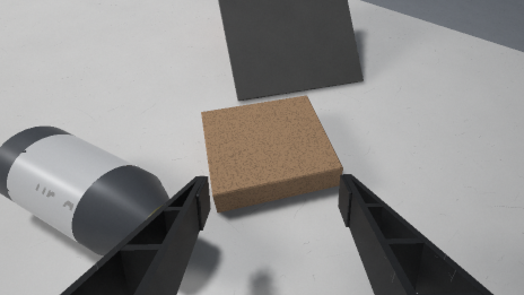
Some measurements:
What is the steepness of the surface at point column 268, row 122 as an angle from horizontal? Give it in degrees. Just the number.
0
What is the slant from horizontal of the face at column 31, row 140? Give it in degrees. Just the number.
6
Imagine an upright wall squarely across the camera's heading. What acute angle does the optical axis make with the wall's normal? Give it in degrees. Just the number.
48
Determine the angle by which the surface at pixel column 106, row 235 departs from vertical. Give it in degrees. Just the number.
29
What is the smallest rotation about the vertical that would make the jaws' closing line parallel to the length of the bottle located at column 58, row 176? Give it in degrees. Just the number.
29
